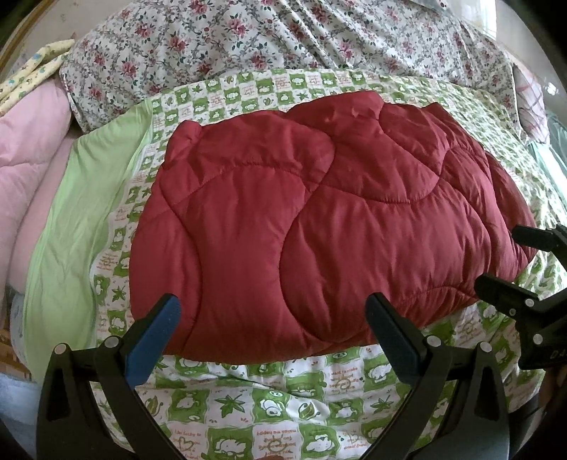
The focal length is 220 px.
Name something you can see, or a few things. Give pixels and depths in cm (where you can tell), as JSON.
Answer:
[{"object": "green-and-white patterned bedspread", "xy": [283, 417], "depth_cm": 14.6}, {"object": "dark red quilted padded garment", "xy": [319, 219], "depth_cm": 16.1}, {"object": "floral sheet", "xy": [283, 42]}]

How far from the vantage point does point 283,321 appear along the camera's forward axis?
13.9 centimetres

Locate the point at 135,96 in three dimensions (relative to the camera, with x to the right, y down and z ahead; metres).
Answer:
(-0.372, -0.368, 0.421)

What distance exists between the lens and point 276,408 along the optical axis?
6.09 inches

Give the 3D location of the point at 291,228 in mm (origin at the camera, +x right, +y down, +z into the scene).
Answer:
(13, -2, 162)

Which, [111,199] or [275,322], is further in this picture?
[111,199]

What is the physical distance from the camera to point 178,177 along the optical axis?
0.712ft

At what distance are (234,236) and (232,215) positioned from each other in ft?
0.064

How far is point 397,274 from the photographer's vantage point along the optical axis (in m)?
0.134

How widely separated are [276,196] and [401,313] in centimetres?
13.6

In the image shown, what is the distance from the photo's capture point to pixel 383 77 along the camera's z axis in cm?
40.8

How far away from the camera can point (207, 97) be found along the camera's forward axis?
1.449 feet

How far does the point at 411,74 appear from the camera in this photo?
41.8 centimetres

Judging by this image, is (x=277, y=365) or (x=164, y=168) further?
(x=164, y=168)

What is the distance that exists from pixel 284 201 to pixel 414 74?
0.652 m

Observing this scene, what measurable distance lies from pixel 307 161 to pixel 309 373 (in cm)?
21.0

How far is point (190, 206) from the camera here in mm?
190

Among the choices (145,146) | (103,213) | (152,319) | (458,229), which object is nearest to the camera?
(152,319)
